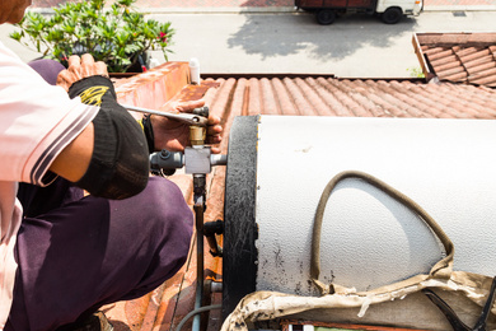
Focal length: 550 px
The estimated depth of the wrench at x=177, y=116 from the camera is 1002 mm.
